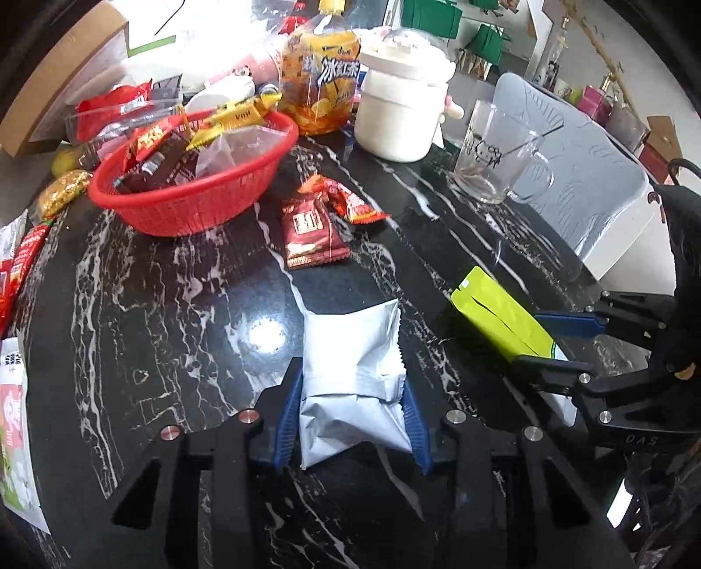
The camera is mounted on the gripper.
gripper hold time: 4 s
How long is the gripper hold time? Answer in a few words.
4 s
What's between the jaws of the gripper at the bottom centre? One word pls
Packet
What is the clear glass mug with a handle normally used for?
Drinking beverages
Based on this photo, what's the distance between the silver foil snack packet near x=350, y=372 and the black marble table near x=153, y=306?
13.4 centimeters
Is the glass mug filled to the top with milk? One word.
No
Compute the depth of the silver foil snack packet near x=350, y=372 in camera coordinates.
9.4 centimeters
